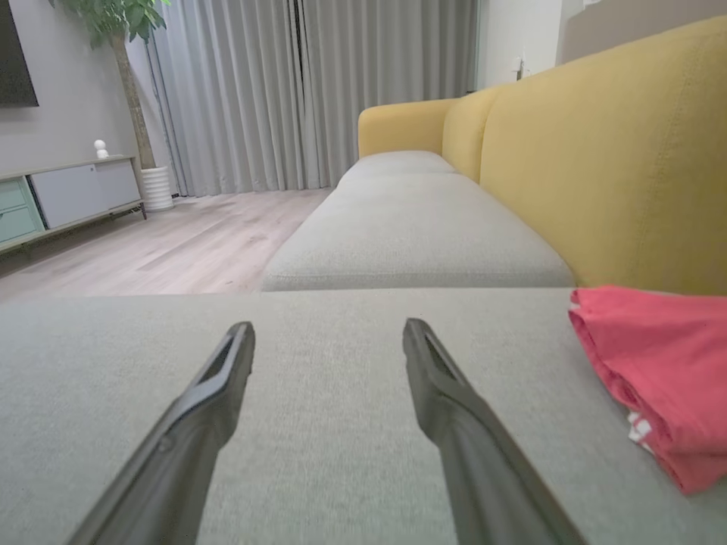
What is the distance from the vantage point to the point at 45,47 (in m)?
2.317

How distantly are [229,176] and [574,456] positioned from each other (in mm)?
3977

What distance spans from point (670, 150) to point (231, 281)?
1400 mm

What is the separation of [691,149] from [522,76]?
1.812 m

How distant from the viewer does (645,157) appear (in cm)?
54.8

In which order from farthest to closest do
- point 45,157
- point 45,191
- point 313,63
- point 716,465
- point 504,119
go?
point 313,63, point 45,157, point 45,191, point 504,119, point 716,465

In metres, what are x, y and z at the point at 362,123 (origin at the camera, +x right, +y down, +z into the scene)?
(-0.016, -1.053, 2.760)

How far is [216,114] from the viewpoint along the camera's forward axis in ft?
11.707

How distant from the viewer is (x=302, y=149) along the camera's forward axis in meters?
3.628

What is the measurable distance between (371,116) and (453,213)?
2086mm

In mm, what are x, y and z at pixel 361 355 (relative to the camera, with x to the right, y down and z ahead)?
(-2, 72, 322)

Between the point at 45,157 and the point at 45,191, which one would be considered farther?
the point at 45,157

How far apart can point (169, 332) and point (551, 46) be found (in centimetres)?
188.7

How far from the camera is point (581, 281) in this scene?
676 mm

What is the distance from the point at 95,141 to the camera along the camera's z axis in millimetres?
2720

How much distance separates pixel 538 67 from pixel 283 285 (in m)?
1.758

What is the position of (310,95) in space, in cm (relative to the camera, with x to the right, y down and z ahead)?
(-48.9, -159.1, 346.4)

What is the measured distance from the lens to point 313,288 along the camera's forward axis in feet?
2.131

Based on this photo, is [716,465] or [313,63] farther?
[313,63]

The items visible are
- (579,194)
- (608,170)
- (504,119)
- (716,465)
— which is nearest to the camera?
(716,465)

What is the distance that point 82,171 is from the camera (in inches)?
87.66

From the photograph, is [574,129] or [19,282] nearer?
[574,129]

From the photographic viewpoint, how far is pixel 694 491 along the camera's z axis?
20.4 centimetres
